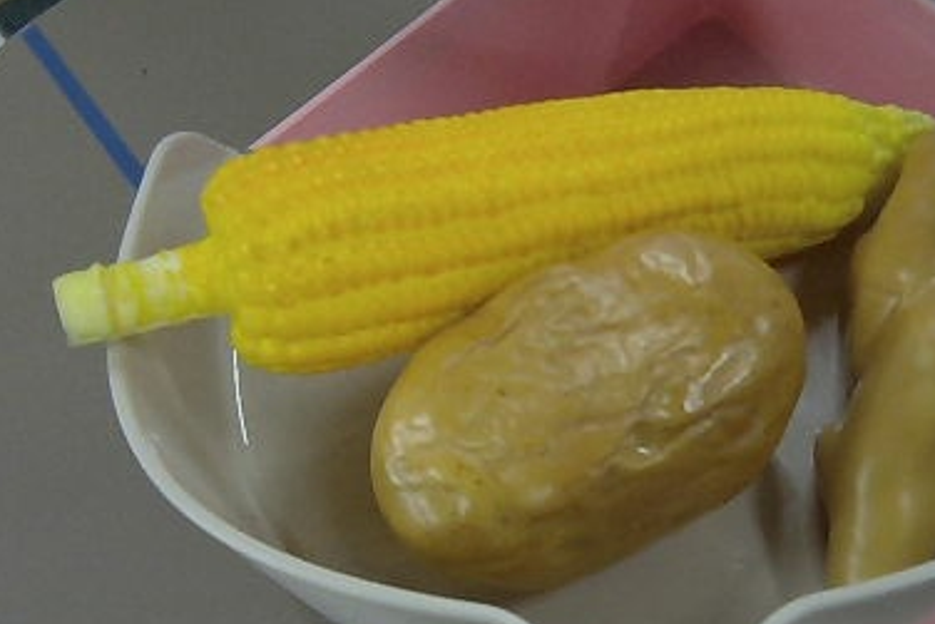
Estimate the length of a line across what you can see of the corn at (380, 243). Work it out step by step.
True size ~ 16.4 cm
Opposite edges: (56, 299), (901, 154)
Apparent size = sqrt((901 - 56)**2 + (299 - 154)**2) = 857 px
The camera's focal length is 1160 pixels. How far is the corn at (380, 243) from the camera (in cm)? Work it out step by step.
Depth = focal length * true size / apparent size = 1160 * 16.4 / 857 = 22.2 cm
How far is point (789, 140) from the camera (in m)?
0.23
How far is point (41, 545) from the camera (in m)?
0.51
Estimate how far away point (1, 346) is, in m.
0.55
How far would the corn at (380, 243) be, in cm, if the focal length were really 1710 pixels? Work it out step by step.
Depth = focal length * true size / apparent size = 1710 * 16.4 / 857 = 32.7 cm
